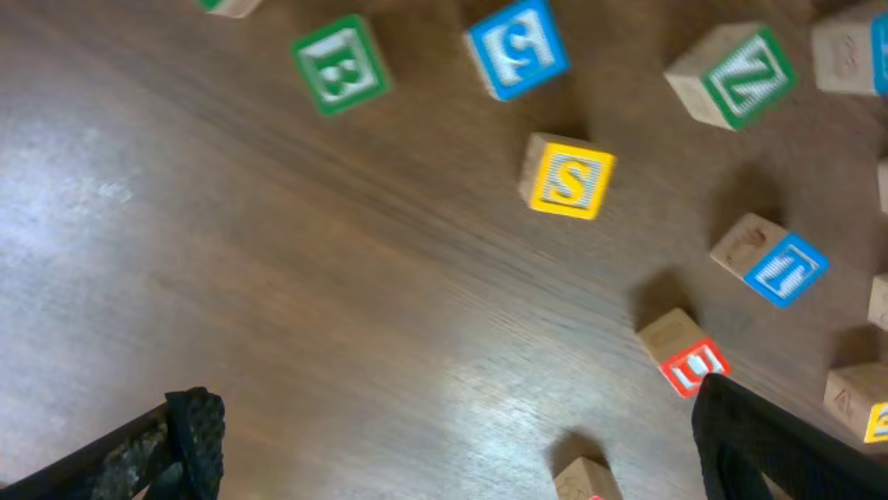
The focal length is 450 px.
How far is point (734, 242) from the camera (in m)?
0.233
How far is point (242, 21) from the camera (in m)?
0.196
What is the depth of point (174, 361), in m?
0.269
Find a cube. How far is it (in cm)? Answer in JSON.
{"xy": [731, 77], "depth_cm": 18.0}
